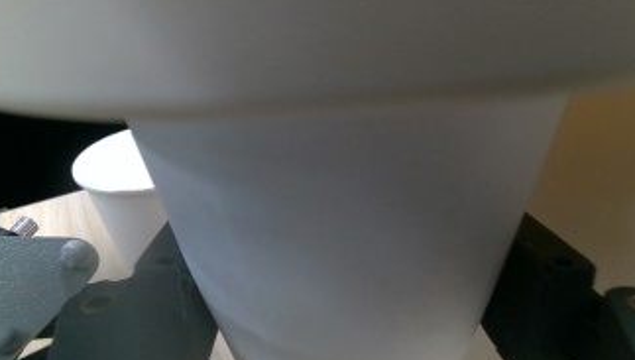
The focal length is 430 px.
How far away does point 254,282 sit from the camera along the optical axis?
67 mm

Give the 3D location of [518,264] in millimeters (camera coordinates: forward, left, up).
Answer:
(81, -38, -16)

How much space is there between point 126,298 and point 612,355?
72 mm

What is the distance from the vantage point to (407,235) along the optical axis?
6.1 centimetres

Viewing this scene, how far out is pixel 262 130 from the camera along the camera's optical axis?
2.01 inches

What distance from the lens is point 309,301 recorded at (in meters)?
0.067

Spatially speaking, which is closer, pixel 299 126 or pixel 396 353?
pixel 299 126

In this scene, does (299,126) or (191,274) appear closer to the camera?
(299,126)

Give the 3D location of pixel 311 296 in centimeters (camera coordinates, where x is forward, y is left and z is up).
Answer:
(6.7, 0.1, -1.8)

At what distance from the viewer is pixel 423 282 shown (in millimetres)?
68

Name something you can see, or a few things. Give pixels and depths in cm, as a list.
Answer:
- white paper cup [350,286]: 6.5 cm

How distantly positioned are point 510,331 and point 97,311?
7.3cm

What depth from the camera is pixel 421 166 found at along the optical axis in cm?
5.5

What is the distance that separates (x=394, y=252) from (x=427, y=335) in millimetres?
24

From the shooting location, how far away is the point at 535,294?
0.075 meters

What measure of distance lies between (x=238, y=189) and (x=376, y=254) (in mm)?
22

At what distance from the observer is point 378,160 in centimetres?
5.4

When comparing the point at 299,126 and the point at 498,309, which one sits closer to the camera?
the point at 299,126
